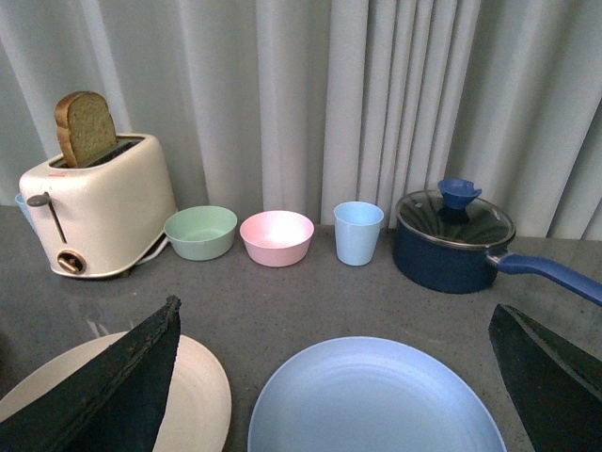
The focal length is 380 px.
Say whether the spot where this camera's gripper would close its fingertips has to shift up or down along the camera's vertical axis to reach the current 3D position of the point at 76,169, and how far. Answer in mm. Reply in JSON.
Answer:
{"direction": "up", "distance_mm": 103}

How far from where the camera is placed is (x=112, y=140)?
596mm

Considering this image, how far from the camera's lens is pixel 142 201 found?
57.0 cm

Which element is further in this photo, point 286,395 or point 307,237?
point 307,237

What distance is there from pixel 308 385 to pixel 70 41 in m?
0.642

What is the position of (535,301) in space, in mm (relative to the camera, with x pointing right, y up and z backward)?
(324, -98, -513)

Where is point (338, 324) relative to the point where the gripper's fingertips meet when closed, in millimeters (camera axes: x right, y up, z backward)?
(39, -97, -376)

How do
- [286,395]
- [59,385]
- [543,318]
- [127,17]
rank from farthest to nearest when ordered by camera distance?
[127,17] → [543,318] → [286,395] → [59,385]

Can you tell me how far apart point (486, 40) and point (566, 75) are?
13.3cm

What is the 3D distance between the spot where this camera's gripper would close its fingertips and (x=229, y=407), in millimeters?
296

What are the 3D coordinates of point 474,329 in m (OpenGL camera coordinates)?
(0.219, -0.124, -0.471)

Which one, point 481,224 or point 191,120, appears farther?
point 191,120

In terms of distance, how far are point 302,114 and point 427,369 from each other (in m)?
0.409

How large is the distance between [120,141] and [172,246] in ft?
0.643

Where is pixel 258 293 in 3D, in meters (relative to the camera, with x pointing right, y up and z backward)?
(-0.061, -0.088, -0.526)

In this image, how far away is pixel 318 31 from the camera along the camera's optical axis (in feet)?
1.809

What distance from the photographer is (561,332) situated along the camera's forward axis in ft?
1.525

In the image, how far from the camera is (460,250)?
1.599ft

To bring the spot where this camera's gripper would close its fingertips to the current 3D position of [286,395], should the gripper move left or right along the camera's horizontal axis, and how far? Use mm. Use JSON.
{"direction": "left", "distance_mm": 23}

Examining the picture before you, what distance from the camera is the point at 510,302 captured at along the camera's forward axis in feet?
1.684

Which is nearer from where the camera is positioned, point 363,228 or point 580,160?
point 363,228

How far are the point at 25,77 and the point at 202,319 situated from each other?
48.5 cm

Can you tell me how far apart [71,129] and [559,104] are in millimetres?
708

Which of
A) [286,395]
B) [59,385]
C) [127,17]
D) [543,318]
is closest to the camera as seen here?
[59,385]

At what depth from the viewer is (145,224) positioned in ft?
1.897

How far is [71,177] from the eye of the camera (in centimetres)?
47.1

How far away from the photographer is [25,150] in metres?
0.705
